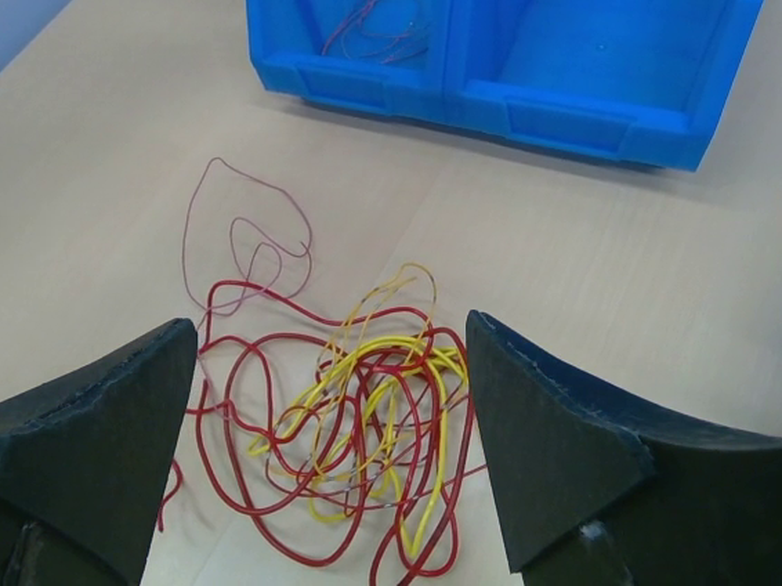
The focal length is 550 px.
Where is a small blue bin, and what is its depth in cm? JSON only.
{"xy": [589, 39], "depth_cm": 40.2}
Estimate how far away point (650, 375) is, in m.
0.286
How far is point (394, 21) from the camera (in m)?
0.462
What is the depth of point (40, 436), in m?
0.075
